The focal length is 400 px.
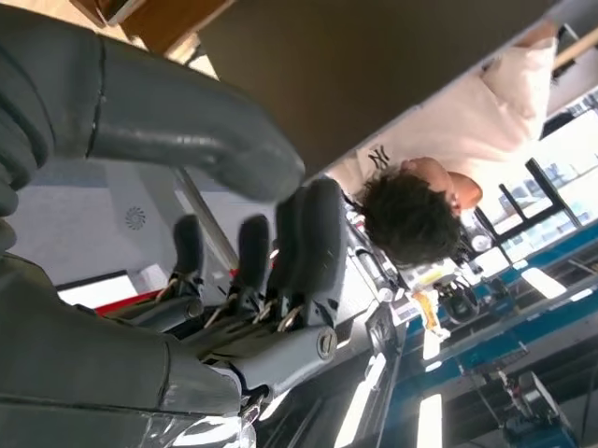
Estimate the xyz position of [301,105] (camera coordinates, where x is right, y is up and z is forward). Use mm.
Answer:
(2, 96, 328)

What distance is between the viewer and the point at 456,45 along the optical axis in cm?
27.5

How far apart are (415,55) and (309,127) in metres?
0.093

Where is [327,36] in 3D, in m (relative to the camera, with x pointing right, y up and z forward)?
(0.023, 0.150, 0.323)

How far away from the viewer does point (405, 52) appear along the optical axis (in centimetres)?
29.1

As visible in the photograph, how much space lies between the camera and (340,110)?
311 mm

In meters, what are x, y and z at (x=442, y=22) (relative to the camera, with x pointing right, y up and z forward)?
(0.100, 0.140, 0.281)

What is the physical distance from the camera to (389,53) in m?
0.297

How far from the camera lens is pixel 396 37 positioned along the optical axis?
0.972 ft

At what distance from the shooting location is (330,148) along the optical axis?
0.313 meters

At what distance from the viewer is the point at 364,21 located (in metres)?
0.310

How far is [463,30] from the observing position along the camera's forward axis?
273 mm

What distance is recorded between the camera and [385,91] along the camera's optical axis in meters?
0.296
